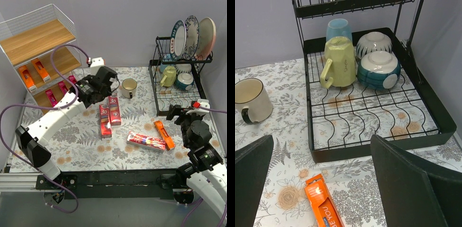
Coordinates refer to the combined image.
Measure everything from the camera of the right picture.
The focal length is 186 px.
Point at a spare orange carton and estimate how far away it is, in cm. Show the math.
Position in the image: (323, 204)
Opposite edges: (312, 209), (332, 200)
Apparent size = √((332 - 312)² + (209 - 200)²) = 22 px
Physical size ≈ 4.1 cm
Distance = focal length × physical size / apparent size = 186 × 4.1 / 22 = 34.7 cm
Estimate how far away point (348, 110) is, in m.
0.481
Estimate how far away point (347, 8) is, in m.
0.335
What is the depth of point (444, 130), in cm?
39.2
